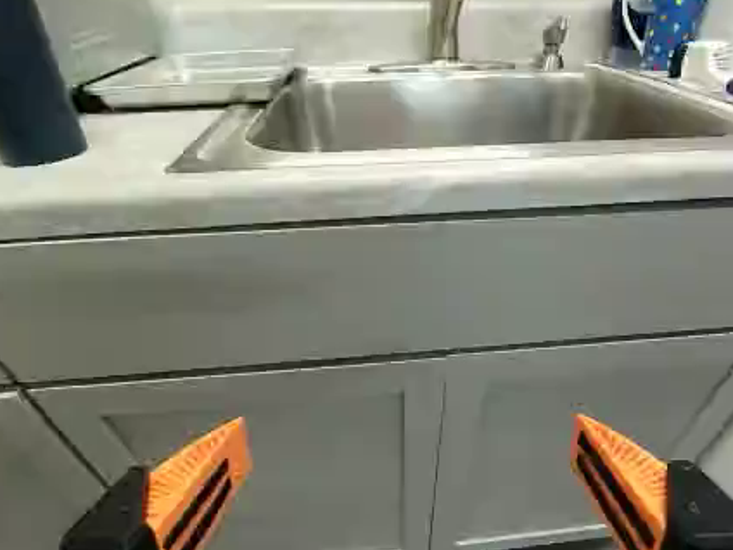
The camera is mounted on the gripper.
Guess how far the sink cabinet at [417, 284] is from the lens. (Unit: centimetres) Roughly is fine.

40 cm.

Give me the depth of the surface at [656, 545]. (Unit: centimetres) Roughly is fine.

10 cm.

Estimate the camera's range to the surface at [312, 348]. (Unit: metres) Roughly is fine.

0.43 m.

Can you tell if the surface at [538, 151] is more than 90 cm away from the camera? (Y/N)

N.

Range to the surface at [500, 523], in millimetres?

646 mm.

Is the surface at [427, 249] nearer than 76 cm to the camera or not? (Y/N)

Y.

